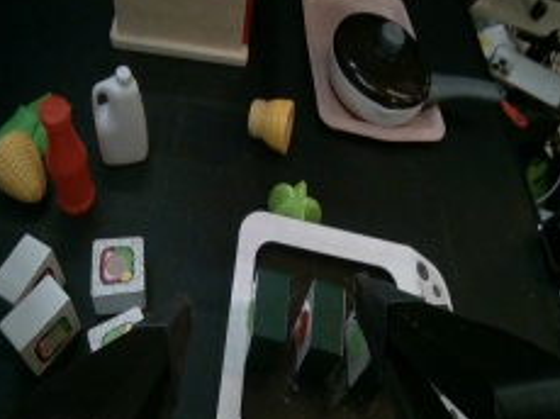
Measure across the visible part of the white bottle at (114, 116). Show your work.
Actual size ≈ 3.7 cm
Edge pixels: (96, 120), (144, 112)
Size in pixels = √((144 − 96)² + (120 − 112)²) = 49 px
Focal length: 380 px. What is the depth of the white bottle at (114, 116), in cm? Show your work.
Depth = focal length × actual size / size in pixels = 380 × 3.7 / 49 = 28.7 cm
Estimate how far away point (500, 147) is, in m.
0.436
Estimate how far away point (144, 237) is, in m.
0.307
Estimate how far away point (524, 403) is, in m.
0.072
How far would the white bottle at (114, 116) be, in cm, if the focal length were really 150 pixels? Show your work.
Depth = focal length × actual size / size in pixels = 150 × 3.7 / 49 = 11.3 cm
